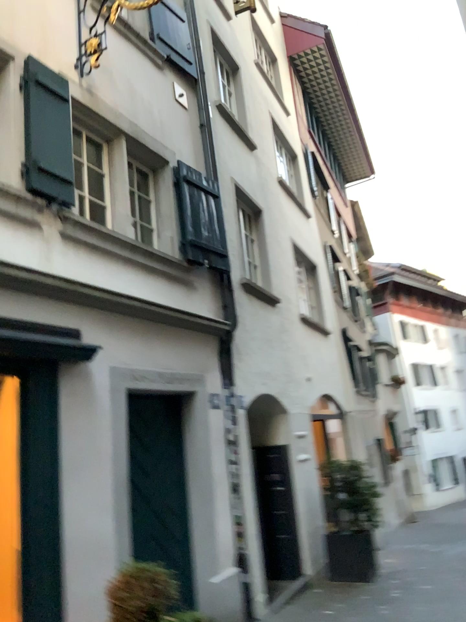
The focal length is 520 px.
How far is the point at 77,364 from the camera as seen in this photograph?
3.85 meters

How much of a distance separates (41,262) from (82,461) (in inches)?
57.1

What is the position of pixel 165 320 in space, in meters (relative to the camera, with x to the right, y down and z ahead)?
(-0.63, 0.15, 4.94)

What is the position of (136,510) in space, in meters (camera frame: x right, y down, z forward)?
(-0.74, 1.58, 4.02)

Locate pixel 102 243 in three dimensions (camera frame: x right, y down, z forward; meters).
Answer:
(-1.10, -0.52, 4.40)

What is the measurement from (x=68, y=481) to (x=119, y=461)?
54 centimetres

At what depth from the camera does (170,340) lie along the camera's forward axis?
496 cm

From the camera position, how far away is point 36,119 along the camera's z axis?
397 centimetres

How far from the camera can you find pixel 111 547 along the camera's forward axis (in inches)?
149

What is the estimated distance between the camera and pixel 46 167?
3.91 meters

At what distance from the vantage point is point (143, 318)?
15.3 ft

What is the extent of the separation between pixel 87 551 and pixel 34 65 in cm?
364

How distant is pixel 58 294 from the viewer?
12.6 ft

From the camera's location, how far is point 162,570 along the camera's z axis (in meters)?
3.33

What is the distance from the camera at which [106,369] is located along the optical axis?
13.5 feet
